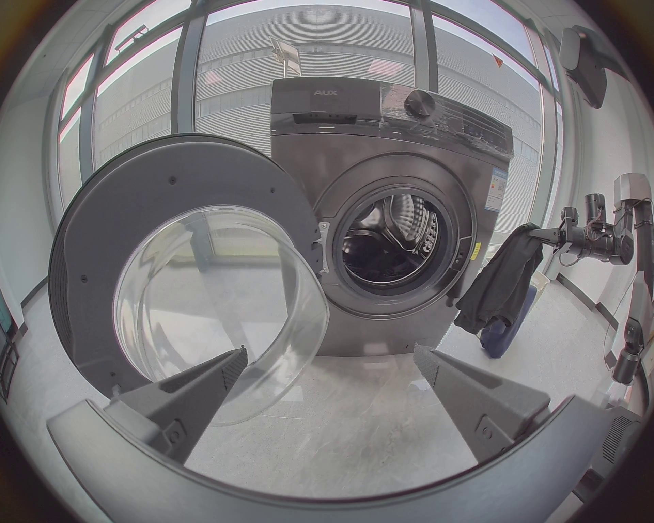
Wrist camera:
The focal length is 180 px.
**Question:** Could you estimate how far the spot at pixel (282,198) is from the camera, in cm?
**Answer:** about 25.1cm

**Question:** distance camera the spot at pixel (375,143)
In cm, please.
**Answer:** about 30.2cm

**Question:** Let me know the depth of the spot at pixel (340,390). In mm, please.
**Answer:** about 526mm

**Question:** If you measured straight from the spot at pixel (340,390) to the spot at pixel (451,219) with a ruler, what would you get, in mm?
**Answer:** about 628mm

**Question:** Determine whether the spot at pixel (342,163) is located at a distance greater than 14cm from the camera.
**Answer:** yes

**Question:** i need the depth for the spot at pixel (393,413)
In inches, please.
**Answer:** about 17.4in

